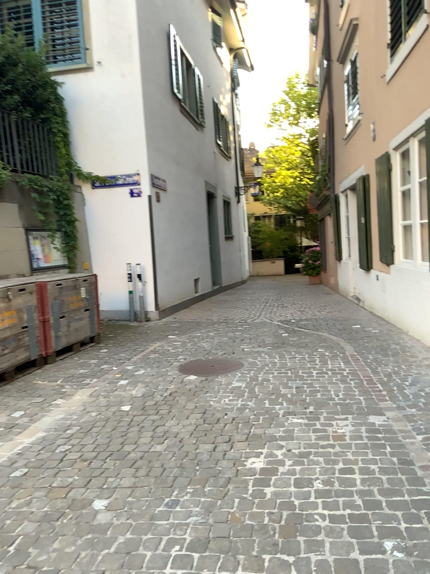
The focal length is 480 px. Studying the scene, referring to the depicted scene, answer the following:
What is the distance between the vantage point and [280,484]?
2.36 metres

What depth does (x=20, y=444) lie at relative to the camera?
3.23 m

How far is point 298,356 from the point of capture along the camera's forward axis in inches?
195

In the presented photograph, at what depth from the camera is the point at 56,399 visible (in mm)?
4109

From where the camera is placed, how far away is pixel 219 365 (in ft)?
15.8

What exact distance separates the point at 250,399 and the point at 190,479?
4.23 feet

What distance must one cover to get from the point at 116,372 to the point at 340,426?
2571mm

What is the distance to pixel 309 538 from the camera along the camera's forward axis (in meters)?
1.92

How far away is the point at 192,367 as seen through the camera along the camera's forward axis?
15.6 ft

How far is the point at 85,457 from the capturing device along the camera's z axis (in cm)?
291

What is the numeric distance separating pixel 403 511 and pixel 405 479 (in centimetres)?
28

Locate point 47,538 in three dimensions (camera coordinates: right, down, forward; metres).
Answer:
(-0.74, 1.15, 2.12)

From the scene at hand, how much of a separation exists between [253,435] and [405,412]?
1029mm

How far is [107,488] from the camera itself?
8.18 ft

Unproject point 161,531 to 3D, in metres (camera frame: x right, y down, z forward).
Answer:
(-0.23, 1.09, 2.07)

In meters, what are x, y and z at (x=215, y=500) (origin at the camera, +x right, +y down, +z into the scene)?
(0.00, 1.05, 2.28)
